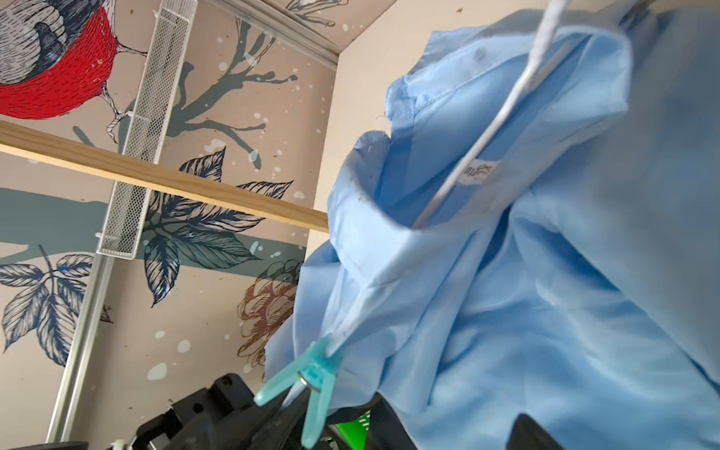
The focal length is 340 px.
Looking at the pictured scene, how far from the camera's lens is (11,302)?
1.834ft

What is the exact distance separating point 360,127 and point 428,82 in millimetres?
468

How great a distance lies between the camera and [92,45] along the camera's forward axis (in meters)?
0.632

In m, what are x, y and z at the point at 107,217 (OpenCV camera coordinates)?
(-0.443, -0.011, 0.595)

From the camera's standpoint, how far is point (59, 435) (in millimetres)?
564

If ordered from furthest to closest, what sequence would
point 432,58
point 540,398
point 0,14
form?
point 0,14, point 432,58, point 540,398

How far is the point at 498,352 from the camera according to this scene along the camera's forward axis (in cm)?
20.0

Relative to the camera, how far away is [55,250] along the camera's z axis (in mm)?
592

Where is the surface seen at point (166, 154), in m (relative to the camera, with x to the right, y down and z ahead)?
(-0.391, -0.132, 0.691)

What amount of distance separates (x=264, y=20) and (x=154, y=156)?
1.282ft

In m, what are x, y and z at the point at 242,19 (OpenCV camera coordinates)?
(-0.263, -0.429, 0.779)

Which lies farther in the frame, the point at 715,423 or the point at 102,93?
the point at 102,93

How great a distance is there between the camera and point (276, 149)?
81.5 centimetres

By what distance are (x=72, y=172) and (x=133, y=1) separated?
1.079ft

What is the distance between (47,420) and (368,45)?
87.9cm

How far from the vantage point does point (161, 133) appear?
62.3 cm

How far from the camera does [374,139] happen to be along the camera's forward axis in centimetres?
21.5

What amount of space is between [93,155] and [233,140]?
0.430 metres

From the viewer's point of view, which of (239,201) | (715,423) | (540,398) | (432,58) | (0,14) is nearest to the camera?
(715,423)

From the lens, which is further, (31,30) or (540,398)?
(31,30)

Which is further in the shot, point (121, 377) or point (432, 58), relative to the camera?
point (121, 377)

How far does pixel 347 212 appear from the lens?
6.70 inches

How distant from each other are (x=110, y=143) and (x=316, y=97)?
17.93 inches
